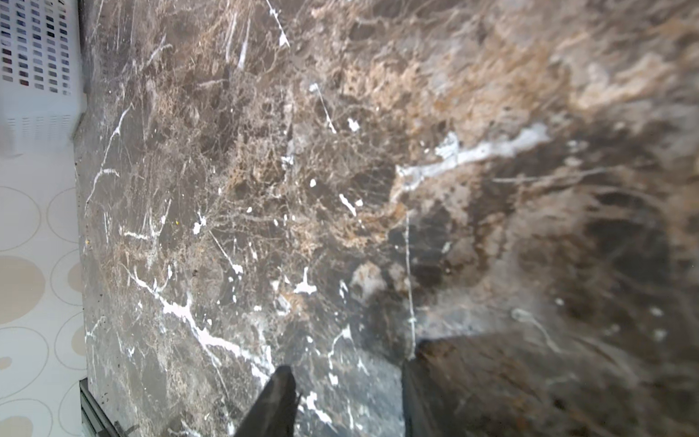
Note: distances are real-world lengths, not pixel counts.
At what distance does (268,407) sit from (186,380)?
19.7 cm

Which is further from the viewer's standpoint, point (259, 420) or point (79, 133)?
point (79, 133)

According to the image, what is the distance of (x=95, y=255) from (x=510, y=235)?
1.778ft

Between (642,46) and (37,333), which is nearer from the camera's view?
(642,46)

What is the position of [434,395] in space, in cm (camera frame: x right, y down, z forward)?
(2.2, 4.2, 7.9)

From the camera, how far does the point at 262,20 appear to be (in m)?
0.144

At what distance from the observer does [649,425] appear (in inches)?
2.50

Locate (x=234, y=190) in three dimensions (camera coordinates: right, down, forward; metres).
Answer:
(-0.064, -0.015, 0.168)

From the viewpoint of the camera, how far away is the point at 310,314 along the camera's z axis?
0.430ft

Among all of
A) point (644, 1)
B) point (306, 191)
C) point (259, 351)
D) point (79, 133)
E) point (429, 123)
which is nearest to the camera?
point (644, 1)

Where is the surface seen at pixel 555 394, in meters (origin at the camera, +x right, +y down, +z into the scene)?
(0.049, 0.039, 0.074)

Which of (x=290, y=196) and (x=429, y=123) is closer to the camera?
(x=429, y=123)

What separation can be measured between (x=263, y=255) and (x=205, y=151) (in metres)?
0.082

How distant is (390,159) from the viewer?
0.101 m

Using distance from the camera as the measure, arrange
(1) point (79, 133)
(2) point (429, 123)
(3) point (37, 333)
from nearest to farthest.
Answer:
(2) point (429, 123), (1) point (79, 133), (3) point (37, 333)

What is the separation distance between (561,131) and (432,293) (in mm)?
52

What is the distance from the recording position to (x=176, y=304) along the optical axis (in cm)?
23.4

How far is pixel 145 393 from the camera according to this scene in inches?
11.87

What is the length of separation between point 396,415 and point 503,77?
10.3cm

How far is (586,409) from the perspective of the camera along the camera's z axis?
7.0 cm

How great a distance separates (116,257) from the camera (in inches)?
13.95

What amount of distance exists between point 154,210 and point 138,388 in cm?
18.5

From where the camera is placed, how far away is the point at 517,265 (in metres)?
0.077
